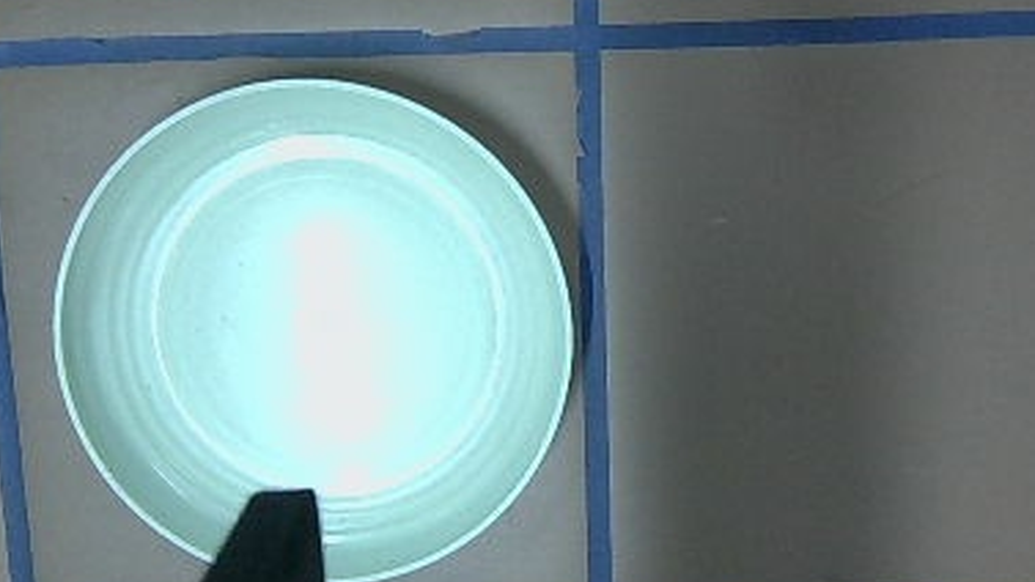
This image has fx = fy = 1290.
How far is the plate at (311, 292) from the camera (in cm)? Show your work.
True span ≈ 19.9 cm
Edge pixels: (58, 278), (570, 378)
Span in the image = √((570 − 58)² + (378 − 278)²) = 522 px
Distance from the camera = focal length × true span / span in the image = 1290 × 19.9 / 522 = 49.2 cm
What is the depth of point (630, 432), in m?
0.517
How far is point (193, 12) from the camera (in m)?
0.489
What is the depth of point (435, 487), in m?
0.510
